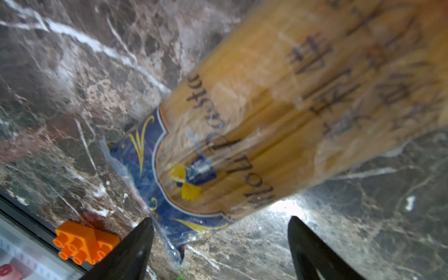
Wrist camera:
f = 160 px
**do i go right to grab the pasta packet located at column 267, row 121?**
yes

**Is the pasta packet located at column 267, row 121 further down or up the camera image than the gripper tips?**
up

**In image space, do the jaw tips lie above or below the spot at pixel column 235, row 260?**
above

